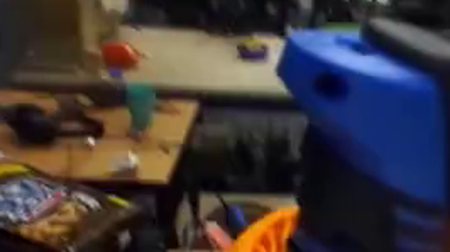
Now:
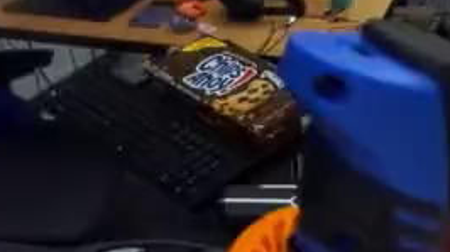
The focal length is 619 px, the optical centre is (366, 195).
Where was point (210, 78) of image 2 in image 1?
[13, 203]
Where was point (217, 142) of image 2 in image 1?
out of view
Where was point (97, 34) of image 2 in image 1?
out of view
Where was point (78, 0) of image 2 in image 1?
out of view
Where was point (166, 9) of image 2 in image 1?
out of view
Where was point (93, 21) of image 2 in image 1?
out of view
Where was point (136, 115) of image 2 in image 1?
out of view
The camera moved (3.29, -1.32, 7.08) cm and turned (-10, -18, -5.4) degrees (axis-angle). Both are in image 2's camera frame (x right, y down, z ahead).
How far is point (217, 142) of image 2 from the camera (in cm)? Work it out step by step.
Match in image 1: out of view, so can't triangulate
Depth by eye: about 89.1 cm
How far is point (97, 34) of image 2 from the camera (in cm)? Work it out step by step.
Match in image 1: out of view, so can't triangulate
Depth by eye: about 149.5 cm
